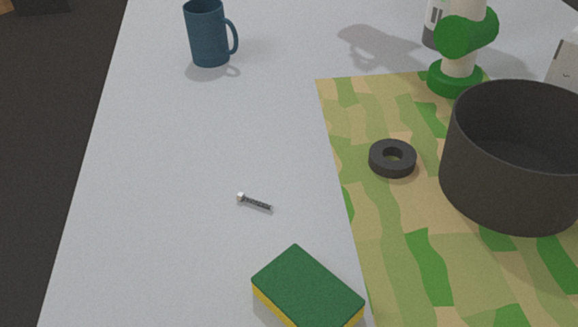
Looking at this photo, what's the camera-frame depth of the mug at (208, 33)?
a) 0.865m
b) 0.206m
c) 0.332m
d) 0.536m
a
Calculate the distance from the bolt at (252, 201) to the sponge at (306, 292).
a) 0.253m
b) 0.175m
b
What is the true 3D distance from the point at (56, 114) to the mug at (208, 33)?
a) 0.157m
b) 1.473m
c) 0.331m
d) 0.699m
b
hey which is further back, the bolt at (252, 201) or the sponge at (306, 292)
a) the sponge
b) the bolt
b
